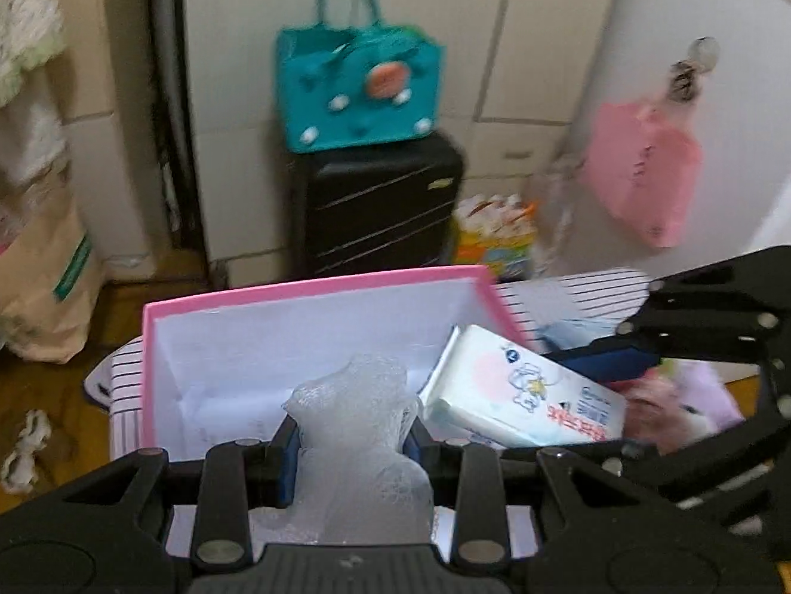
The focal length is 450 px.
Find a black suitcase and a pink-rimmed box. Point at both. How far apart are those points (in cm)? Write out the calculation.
Black suitcase: pixel (368, 207), depth ~ 85.8 cm
Pink-rimmed box: pixel (225, 358), depth ~ 27.4 cm
Gap across the image ~ 26.9 cm
Depth gap = 85.8 - 27.4 = 58.4 cm
Total distance = sqrt(gap across the image**2 + depth gap**2) = sqrt(26.9**2 + 58.4**2) = 64.3 cm
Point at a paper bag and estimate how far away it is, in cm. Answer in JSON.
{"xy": [39, 291], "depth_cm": 74.9}
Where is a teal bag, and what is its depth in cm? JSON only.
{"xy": [351, 85], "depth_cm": 70.1}
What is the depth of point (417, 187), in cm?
86.0
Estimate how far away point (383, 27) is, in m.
0.768
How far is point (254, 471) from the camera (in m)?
0.104
